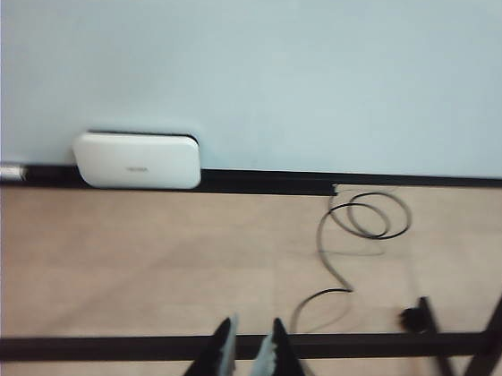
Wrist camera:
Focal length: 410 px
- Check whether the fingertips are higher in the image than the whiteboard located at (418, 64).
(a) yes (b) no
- (b) no
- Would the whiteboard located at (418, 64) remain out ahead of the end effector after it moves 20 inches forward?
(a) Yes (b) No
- (b) No
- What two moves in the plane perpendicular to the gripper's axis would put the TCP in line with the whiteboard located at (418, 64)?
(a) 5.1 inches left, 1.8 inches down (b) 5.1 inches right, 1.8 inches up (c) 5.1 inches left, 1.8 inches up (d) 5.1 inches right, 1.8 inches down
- (d) 5.1 inches right, 1.8 inches down
